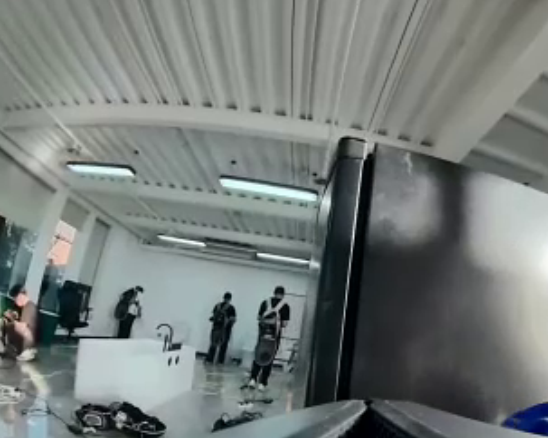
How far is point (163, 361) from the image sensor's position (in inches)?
110.97

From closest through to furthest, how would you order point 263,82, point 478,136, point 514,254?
point 514,254 < point 478,136 < point 263,82

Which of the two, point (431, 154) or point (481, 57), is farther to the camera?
point (431, 154)

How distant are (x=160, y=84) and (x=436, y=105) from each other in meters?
2.503

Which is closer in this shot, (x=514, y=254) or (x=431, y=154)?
(x=514, y=254)

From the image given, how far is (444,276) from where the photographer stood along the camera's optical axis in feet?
0.738

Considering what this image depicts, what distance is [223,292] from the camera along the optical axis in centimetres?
494.0

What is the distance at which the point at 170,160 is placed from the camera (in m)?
3.874

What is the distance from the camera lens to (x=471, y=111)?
1.714m

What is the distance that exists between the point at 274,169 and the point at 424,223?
135.06 inches

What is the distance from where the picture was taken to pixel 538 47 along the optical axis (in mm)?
1021

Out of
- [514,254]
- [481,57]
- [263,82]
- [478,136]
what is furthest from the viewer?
[263,82]

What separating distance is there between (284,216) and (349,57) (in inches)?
109.69

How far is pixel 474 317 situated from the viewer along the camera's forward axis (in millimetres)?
205

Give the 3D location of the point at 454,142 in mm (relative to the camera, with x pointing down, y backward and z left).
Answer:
(-722, -1977, -1469)

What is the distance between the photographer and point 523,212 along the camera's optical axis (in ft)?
0.798

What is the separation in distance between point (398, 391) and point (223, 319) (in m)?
4.954

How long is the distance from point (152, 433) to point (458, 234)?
244.0 cm

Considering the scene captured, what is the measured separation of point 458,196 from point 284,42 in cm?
214.0

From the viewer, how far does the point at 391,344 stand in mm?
207

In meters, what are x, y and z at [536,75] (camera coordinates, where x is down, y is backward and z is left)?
(-1.032, -1.154, -1.535)

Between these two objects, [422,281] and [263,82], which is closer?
[422,281]

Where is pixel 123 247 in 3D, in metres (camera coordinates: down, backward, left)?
(0.461, -5.404, 2.951)
